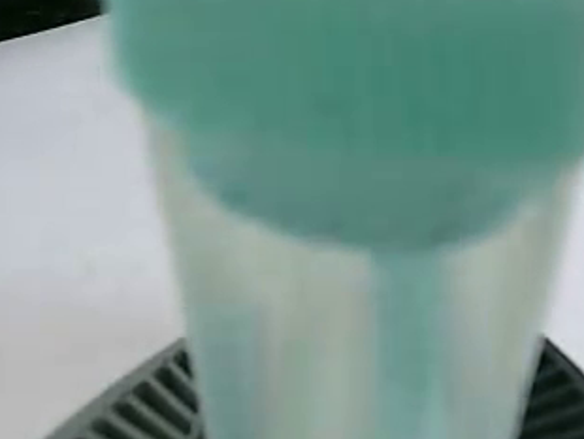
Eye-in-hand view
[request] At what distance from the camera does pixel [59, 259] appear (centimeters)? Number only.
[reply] 31.1
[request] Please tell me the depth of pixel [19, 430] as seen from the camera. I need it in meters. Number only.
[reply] 0.266
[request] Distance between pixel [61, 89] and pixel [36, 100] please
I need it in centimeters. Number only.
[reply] 1.2
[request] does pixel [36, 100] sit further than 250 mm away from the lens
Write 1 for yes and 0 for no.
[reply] 1
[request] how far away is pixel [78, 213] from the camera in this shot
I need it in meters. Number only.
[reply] 0.325
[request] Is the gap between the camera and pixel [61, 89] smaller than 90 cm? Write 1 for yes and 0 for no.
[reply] 1
